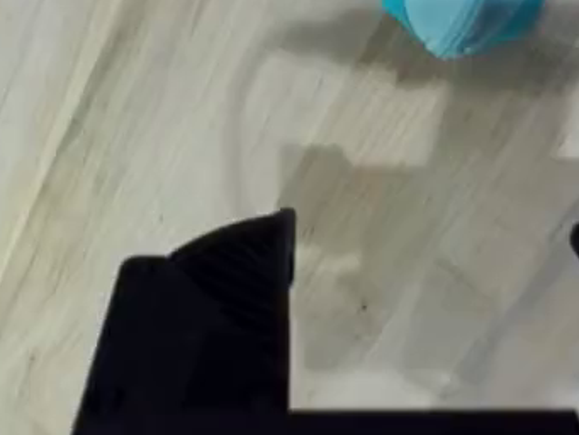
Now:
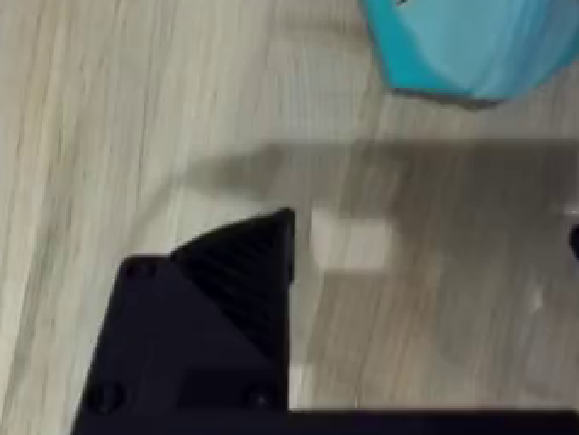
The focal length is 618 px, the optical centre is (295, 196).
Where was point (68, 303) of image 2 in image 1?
[120, 95]
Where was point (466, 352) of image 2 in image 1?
[399, 221]
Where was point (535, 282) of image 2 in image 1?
[467, 187]
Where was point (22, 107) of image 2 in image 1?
out of view
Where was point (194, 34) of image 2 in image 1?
out of view
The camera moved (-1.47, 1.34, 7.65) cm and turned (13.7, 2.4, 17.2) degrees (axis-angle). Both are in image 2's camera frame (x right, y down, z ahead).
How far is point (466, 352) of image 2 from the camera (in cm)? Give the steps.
Same point in image 1: (399, 221)
Lens distortion: small
With the camera's turn undone = (399, 221) rotated by (-13.7, -2.4, -17.2) degrees = (401, 341)
Shift in x = 401 - 466 = -65 px
Pixels from centre = 401 - 295 = 106 px
Depth = (focal length · move right - pixels from centre · move ahead) / shift = (618 · (-1.47) - 106 · 7.65) / (-65) = (-908.46 - 810.9) / (-65) = -1719.36 / (-65) = 26.5 cm
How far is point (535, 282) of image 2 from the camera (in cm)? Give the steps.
Same point in image 1: (467, 187)
Lens distortion: small
With the camera's turn undone = (467, 187) rotated by (-13.7, -2.4, -17.2) degrees = (454, 287)
Shift in x = 454 - 535 = -81 px
Pixels from centre = 454 - 295 = 159 px
Depth = (focal length · move right - pixels from centre · move ahead) / shift = (618 · (-1.47) - 159 · 7.65) / (-81) = (-908.46 - 1216.35) / (-81) = -2124.81 / (-81) = 26.2 cm
